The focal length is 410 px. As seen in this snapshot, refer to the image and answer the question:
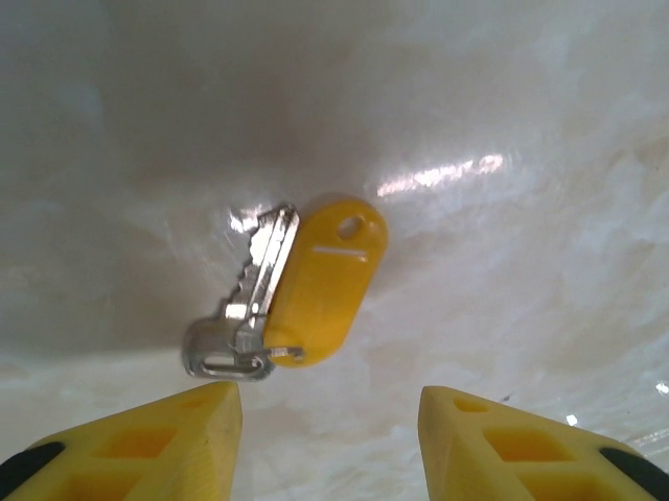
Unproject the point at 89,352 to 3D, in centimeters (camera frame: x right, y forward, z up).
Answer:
(-5.5, 9.4, -2.3)

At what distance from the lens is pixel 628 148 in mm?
99

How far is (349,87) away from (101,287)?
0.210ft

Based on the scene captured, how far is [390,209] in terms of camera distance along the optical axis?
92mm

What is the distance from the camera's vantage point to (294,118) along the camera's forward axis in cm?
7.4

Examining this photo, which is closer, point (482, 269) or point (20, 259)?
point (20, 259)

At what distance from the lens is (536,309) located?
0.129 m

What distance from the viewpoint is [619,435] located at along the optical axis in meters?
0.217

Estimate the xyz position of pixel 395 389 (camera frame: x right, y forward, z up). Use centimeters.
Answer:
(2.2, 13.5, -4.5)

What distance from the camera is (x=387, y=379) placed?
0.429ft

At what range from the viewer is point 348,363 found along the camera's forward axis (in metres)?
0.121

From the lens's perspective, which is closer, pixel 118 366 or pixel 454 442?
pixel 454 442

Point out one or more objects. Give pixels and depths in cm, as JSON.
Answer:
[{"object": "table", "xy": [544, 157], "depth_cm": 9.4}, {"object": "key", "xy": [256, 287], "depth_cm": 9.5}]

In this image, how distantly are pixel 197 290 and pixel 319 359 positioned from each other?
0.041 meters

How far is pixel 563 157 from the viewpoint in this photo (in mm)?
95

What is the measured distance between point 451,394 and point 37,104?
9.0 cm

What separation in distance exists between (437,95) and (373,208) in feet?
0.085
